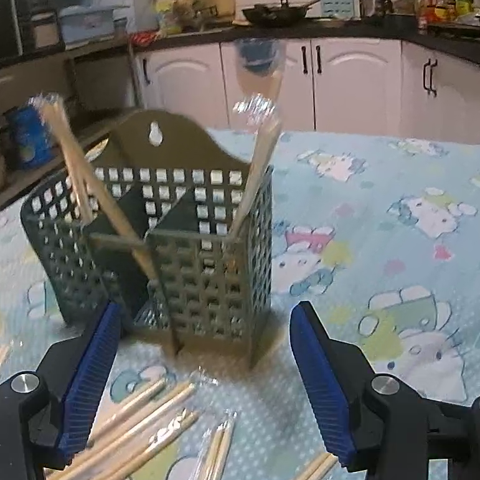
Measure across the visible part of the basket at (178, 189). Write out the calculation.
Actual size: about 15.9 cm
Opposite edges: (130, 321), (186, 118)
Apparent size = sqrt((186 - 130)^2 + (321 - 118)^2) = 211 px
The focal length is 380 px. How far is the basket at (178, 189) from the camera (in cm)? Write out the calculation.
Distance from the camera = focal length * actual size / apparent size = 380 * 15.9 / 211 = 28.6 cm
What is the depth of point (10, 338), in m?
0.30
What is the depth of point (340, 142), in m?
0.63
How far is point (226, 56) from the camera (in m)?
1.62
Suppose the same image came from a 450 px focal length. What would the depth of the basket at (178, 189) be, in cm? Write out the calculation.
Distance from the camera = focal length * actual size / apparent size = 450 * 15.9 / 211 = 33.9 cm
